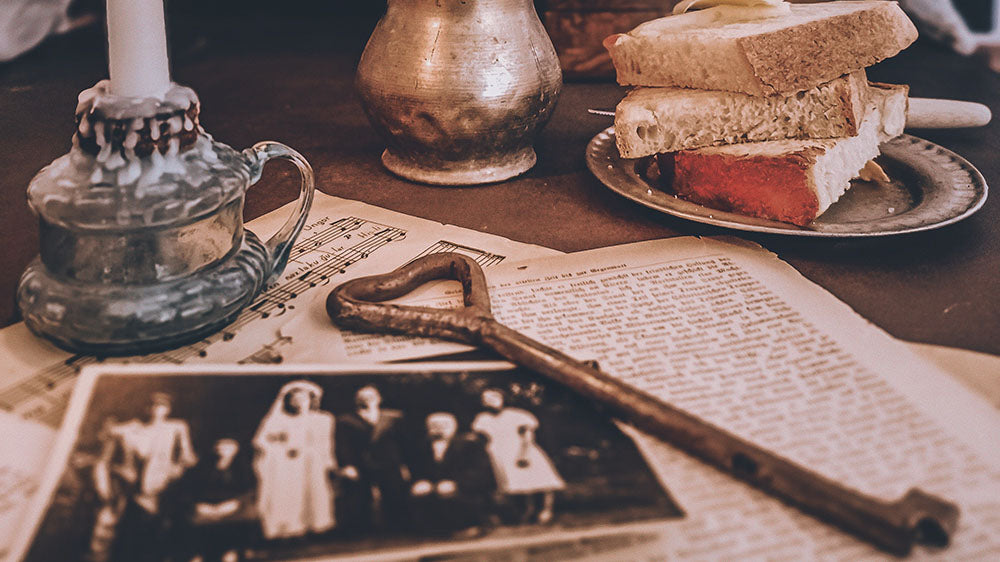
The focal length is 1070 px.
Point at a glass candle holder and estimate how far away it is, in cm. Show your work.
Pixel: (149, 229)
Opposite edges: (45, 337), (257, 143)
Size in pixels = √((257 − 45)² + (337 − 143)²) = 287 px
True size ≈ 8.0 cm
Depth = focal length × true size ÷ size in pixels = 1070 × 8.0 ÷ 287 = 29.8 cm
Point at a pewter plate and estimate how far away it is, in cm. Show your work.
Pixel: (854, 214)
Opposite edges: (590, 169), (983, 196)
Size in pixels = √((983 − 590)² + (196 − 169)²) = 394 px
True size ≈ 15.4 cm
Depth = focal length × true size ÷ size in pixels = 1070 × 15.4 ÷ 394 = 41.8 cm
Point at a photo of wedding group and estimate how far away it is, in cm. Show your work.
Pixel: (337, 468)
Opposite edges: (62, 473), (642, 458)
Size in pixels = √((642 − 62)² + (473 − 458)²) = 580 px
True size ≈ 14.2 cm
Depth = focal length × true size ÷ size in pixels = 1070 × 14.2 ÷ 580 = 26.2 cm
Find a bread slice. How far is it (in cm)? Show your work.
Pixel: (735, 116)
Opposite edges: (615, 126), (863, 106)
Size in pixels = √((863 − 615)² + (126 − 106)²) = 249 px
True size ≈ 9.8 cm
Depth = focal length × true size ÷ size in pixels = 1070 × 9.8 ÷ 249 = 42.1 cm
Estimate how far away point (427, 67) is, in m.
0.421
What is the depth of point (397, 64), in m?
0.427
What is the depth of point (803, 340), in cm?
32.3
